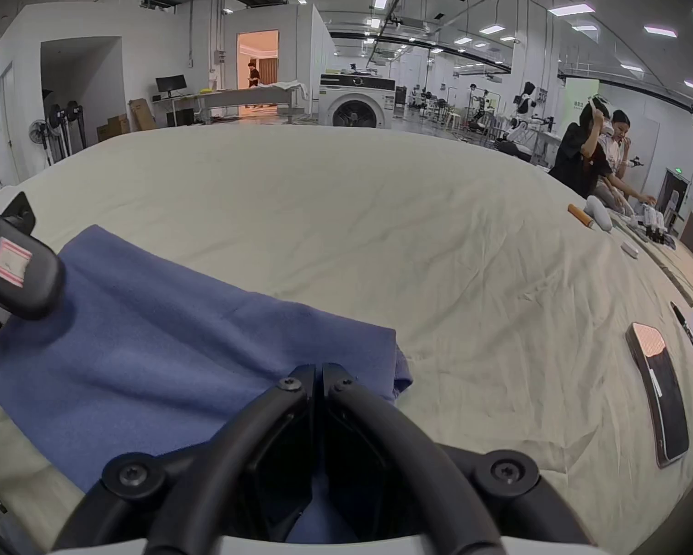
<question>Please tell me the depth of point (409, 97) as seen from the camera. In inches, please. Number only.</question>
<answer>240.7</answer>
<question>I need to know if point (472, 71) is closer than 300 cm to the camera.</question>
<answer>No</answer>
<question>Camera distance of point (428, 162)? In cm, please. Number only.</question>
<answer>51.9</answer>
